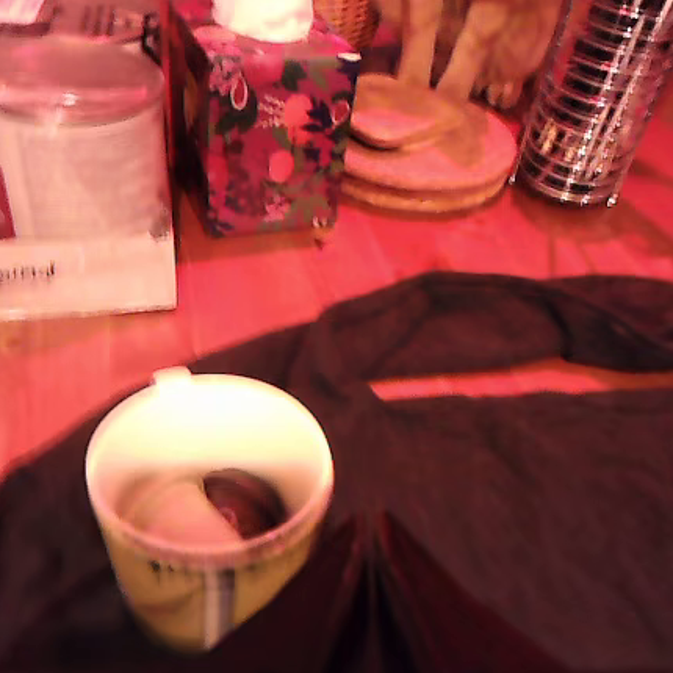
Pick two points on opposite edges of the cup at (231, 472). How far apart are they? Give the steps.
True size ≈ 8.7 cm
Opposite edges: (112, 569), (308, 410)
Size in the image = √((308 − 112)² + (569 − 410)²) = 252 px
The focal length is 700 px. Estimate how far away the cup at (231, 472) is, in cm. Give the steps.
Depth = focal length × true size ÷ size in the image = 700 × 8.7 ÷ 252 = 24.2 cm
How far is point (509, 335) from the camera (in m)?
0.425
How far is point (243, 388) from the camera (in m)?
0.271
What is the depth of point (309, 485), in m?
0.258
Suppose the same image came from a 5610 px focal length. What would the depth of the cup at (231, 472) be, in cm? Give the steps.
Depth = focal length × true size ÷ size in the image = 5610 × 8.7 ÷ 252 = 193.7 cm
